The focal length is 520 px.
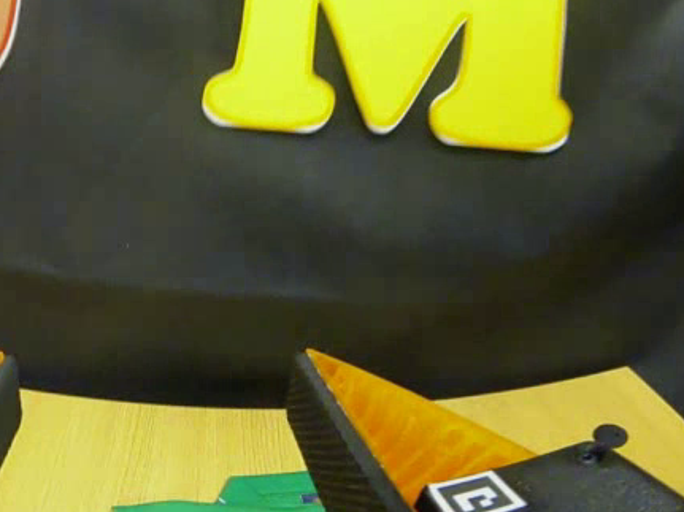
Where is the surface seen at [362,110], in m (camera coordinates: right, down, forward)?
(0.020, -0.129, 0.391)

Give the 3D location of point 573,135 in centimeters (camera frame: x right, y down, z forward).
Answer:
(22.4, -11.0, 42.9)

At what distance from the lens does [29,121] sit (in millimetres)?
333

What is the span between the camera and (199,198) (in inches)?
16.10

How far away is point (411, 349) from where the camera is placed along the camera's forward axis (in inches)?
19.84

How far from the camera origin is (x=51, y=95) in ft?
1.085

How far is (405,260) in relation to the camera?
44.3 centimetres

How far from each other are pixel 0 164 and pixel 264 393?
373 millimetres

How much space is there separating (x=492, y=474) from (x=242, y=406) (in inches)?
19.35

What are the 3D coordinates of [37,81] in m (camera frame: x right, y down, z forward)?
(-0.234, -0.154, 0.322)

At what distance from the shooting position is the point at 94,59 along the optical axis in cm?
33.0

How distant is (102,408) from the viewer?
0.481 metres

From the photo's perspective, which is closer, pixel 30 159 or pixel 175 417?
pixel 30 159

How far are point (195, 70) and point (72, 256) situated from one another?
217 mm

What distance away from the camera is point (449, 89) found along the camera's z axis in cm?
39.3

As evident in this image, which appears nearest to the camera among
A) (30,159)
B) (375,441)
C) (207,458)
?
(375,441)

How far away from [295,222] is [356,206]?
0.052m

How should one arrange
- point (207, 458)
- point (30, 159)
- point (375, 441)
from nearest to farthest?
point (375, 441) → point (30, 159) → point (207, 458)

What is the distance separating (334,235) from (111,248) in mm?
195

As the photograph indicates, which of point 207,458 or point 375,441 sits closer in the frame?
point 375,441

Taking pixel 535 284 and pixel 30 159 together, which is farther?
pixel 535 284

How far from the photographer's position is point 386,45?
37.8 cm

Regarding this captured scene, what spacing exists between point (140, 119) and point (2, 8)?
15.9 centimetres
